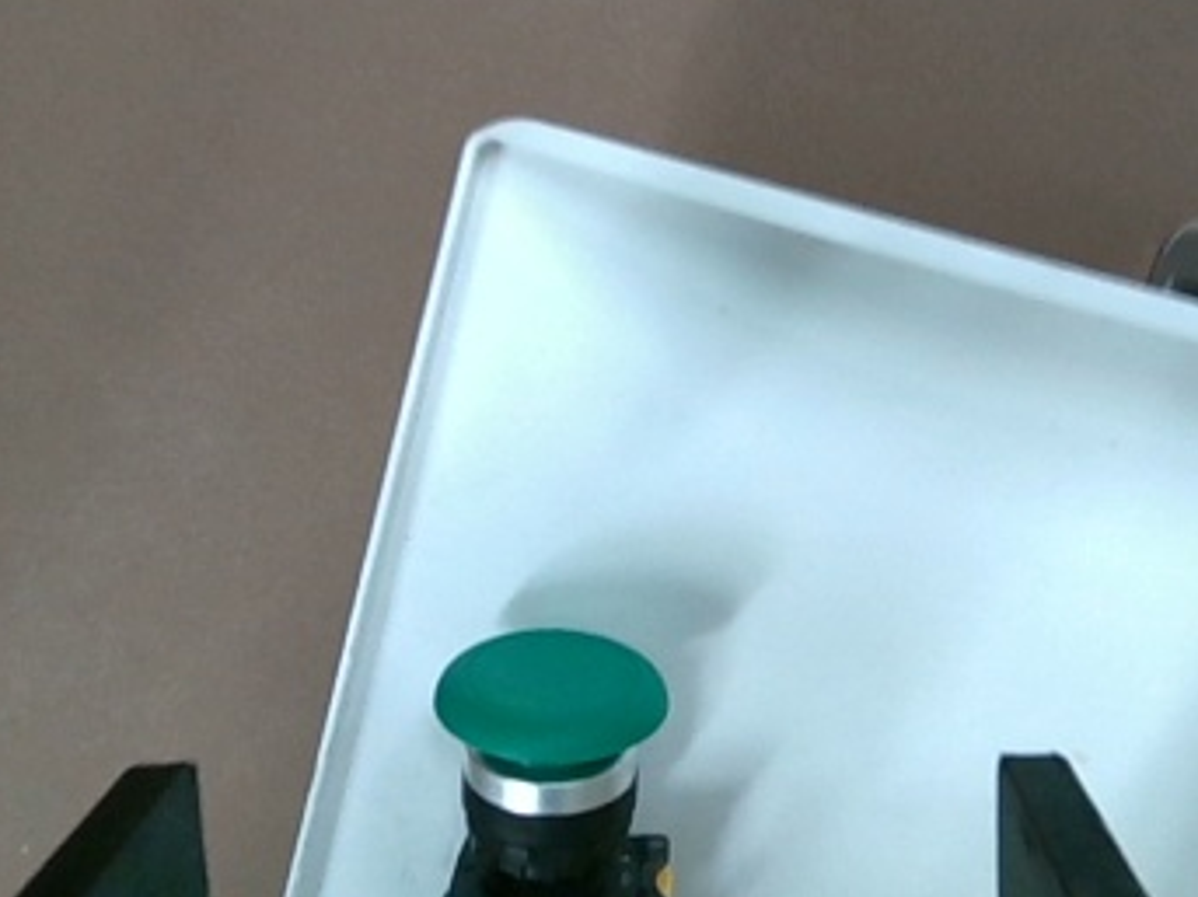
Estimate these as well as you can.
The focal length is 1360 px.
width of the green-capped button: 3.6cm
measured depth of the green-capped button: 21.4cm
